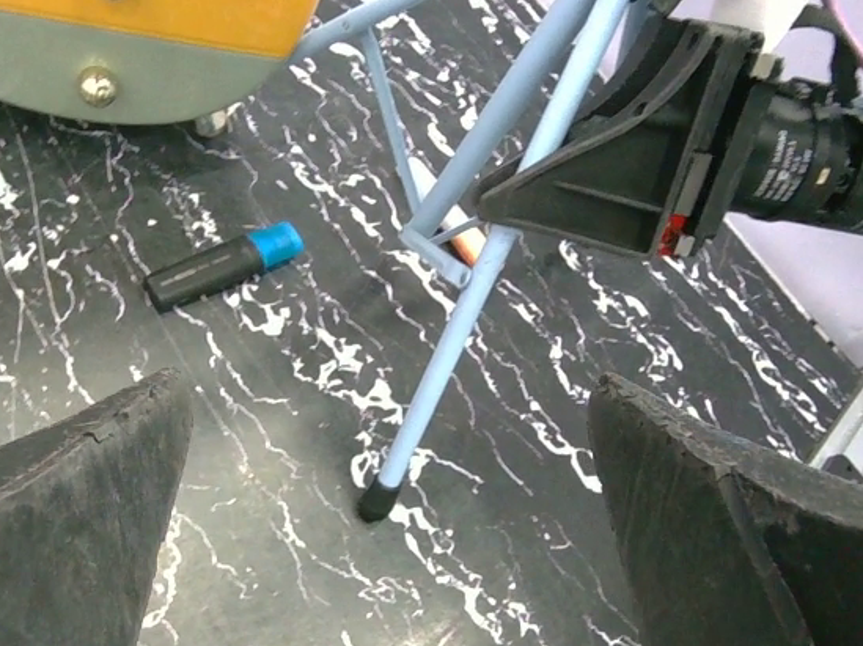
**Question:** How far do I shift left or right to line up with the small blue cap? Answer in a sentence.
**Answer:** Measured left/right from the fingertips, the small blue cap sits 7.7 cm to the left.

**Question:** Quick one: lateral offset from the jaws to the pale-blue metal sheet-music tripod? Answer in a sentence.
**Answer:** Seen from the wrist camera, the pale-blue metal sheet-music tripod is offset from the fingertips by 8.7 cm to the right.

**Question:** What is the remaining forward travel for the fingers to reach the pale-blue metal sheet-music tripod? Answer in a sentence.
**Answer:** Depth-wise, along the approach, the pale-blue metal sheet-music tripod lies in front of the fingers by 21.4 cm.

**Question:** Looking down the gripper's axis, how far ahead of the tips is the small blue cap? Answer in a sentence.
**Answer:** Projected onto the approach axis, the distance from the fingertips to the small blue cap comes to 23.8 cm.

